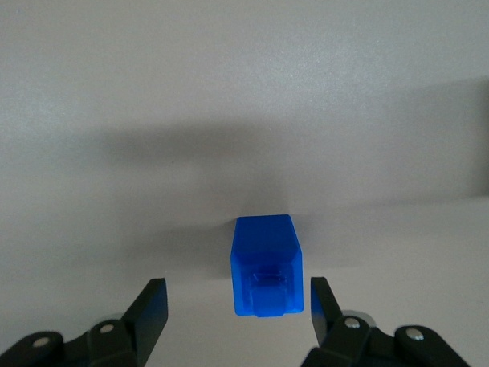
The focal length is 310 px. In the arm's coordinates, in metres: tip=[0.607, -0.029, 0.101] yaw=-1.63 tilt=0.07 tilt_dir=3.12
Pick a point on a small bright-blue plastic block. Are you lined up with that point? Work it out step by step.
Small bright-blue plastic block: at (266, 250)
Going straight down, the gripper lands at: (245, 240)
Gap right in the image ≈ 0.014 m
Gap up in the image ≈ -0.003 m
Image right, in the arm's axes = (cos(yaw), sin(yaw)) = (cos(-1.63), sin(-1.63)) = (-0.059, -0.998)
Image up, in the arm's axes = (-sin(yaw), cos(yaw)) = (0.998, -0.059)
Move = gap right * image right + gap up * image up = 0.014 * (-0.059, -0.998) + (-0.003) * (0.998, -0.059) = (-0.004, -0.014) m
Target = tip + move = (0.607, -0.029) + (-0.004, -0.014) = (0.603, -0.043) m
Length of the move = sqrt((-0.004)^2 + (-0.014)^2) = 0.015 m
Lined up (within 0.02 m)? 0.015 < 0.02, so yes
